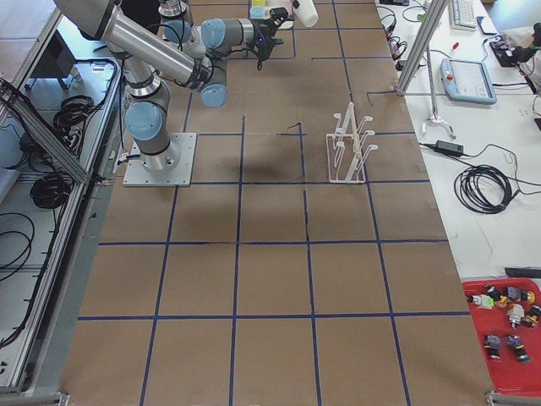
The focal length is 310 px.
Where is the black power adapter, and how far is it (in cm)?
(440, 145), 133.3 cm
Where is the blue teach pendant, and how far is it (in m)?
(464, 80), 1.513 m
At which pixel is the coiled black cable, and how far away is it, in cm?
(482, 189), 121.6 cm
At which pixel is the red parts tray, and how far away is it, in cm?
(511, 355), 94.0 cm
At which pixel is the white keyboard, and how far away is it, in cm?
(462, 15), 176.2 cm
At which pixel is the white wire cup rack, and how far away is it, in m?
(351, 162), 1.073 m
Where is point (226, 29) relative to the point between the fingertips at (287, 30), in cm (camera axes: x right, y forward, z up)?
-18.8, -17.8, -9.4
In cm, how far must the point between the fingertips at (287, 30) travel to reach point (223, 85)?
36.0
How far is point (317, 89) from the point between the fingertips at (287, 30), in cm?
37.5
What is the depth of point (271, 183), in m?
1.175
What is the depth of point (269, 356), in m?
0.887
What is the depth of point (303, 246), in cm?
105.0
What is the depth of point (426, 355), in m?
0.883
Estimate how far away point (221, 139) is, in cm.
128.5
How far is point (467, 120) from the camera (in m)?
1.417
